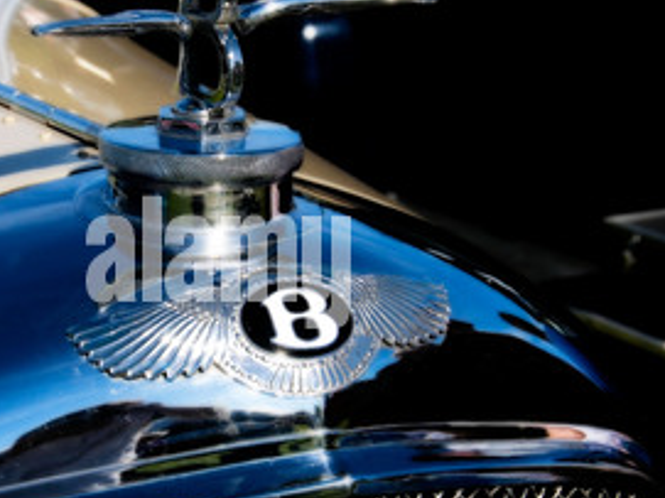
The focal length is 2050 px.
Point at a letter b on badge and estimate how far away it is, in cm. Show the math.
Location: (300, 315)
Endpoints: (268, 298), (334, 339)
Span in the image = sqrt((334 - 268)^2 + (339 - 298)^2) = 78 px
Actual span ≈ 3.3 cm
Distance from the camera = focal length * actual span / span in the image = 2050 * 3.3 / 78 = 86.7 cm
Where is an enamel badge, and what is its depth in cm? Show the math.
Location: (271, 334)
Endpoints: (74, 344), (447, 315)
Span in the image = sqrt((447 - 74)^2 + (344 - 315)^2) = 374 px
Actual span ≈ 15.9 cm
Distance from the camera = focal length * actual span / span in the image = 2050 * 15.9 / 374 = 87.2 cm
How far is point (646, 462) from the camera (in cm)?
95.6
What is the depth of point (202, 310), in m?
0.872
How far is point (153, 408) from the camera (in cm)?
85.7
